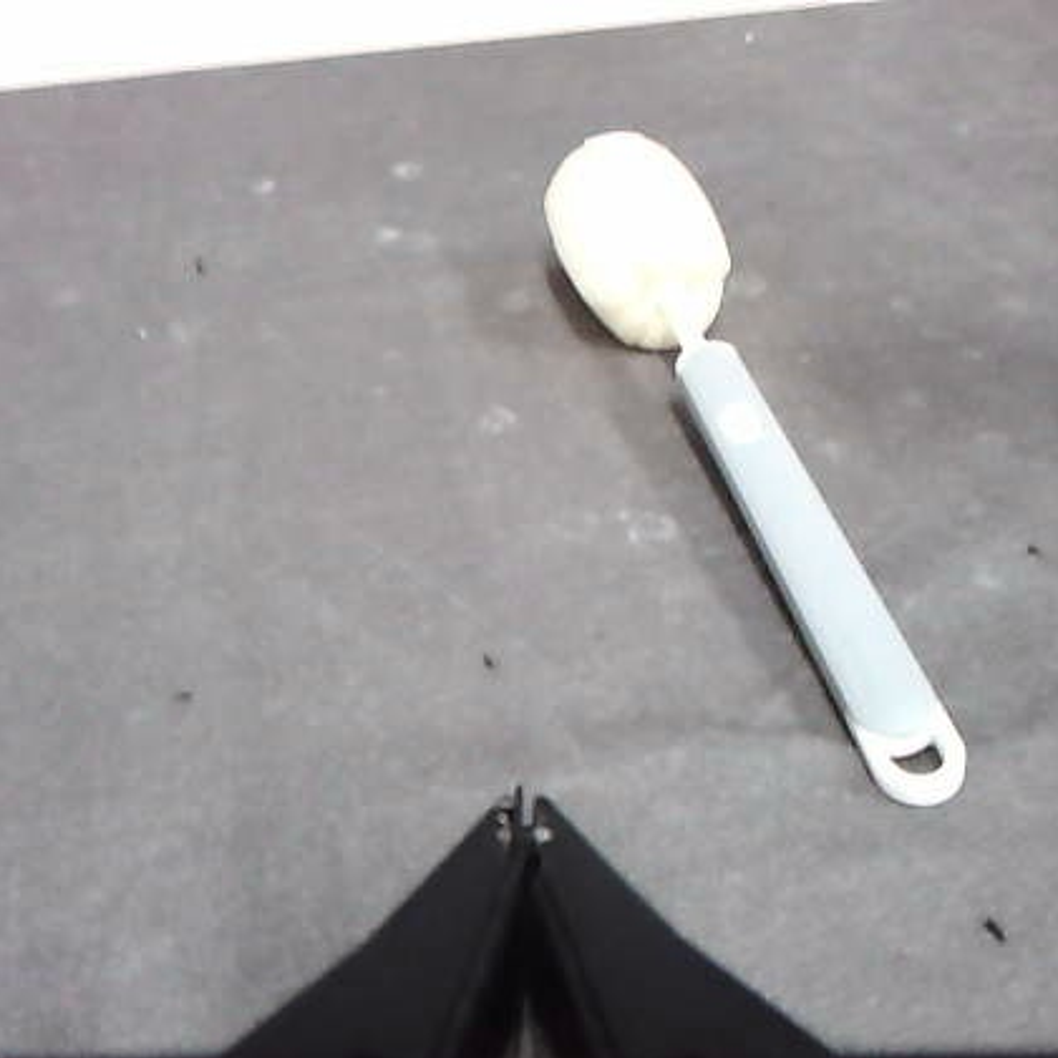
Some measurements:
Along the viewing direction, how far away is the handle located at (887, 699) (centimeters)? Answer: 24.8 centimeters
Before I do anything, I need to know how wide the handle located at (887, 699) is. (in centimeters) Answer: 1.9 centimeters
